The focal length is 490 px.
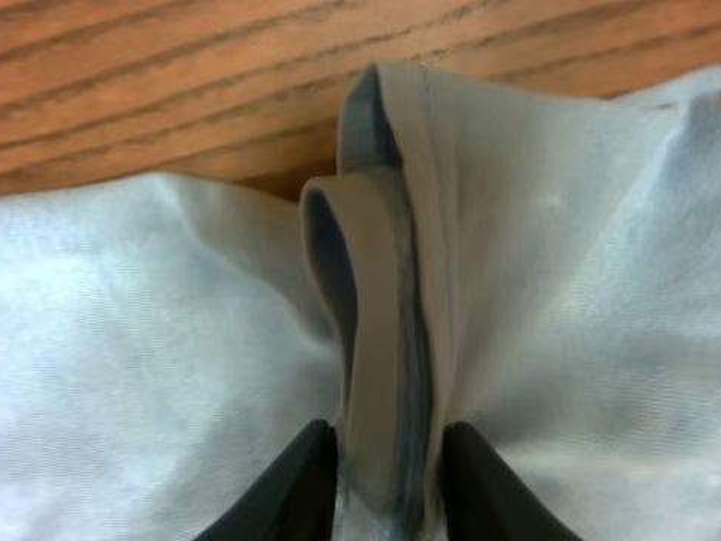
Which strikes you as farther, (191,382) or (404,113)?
(191,382)

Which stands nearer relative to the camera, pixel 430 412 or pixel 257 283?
pixel 430 412

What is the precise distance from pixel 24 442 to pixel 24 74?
0.100 metres

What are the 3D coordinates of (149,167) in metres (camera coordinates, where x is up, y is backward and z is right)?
(0.026, -0.124, -0.052)

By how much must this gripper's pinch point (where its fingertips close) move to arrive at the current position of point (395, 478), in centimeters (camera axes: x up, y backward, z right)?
(-0.7, -0.1, 0.2)

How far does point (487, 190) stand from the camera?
117 millimetres

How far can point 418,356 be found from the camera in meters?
0.099

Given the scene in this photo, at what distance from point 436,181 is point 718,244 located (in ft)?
0.234

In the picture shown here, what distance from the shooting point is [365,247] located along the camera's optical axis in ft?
0.340

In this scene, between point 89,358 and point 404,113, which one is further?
point 89,358

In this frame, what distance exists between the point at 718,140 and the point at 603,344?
56mm

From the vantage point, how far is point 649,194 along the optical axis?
0.379ft

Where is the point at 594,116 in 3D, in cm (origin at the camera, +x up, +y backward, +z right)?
(3.7, -11.2, 5.6)

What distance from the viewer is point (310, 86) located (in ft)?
0.384

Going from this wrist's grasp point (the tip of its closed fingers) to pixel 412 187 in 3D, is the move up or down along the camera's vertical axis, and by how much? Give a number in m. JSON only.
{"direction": "up", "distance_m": 0.053}

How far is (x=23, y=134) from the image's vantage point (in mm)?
124

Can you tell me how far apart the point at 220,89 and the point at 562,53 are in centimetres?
8.2

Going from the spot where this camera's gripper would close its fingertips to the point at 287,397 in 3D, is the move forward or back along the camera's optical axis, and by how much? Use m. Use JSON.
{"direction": "forward", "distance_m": 0.038}

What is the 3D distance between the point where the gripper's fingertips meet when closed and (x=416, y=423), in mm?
8

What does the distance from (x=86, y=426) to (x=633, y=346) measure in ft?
0.493

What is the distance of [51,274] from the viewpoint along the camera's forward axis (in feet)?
0.424

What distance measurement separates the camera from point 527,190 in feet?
0.379

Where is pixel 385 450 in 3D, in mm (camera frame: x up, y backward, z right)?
(-36, -97, 5)

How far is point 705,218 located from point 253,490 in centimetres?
11.7

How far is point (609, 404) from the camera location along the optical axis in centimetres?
12.3
